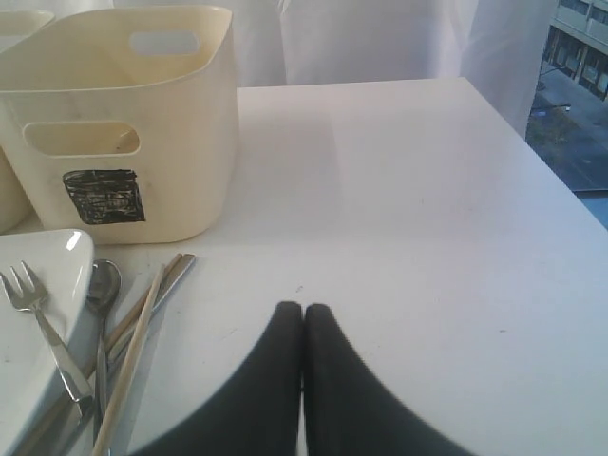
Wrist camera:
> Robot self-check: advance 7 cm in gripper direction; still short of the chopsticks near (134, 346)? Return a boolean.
true
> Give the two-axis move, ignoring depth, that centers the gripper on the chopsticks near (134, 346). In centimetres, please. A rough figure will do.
10 cm left and 11 cm down, then it's aligned.
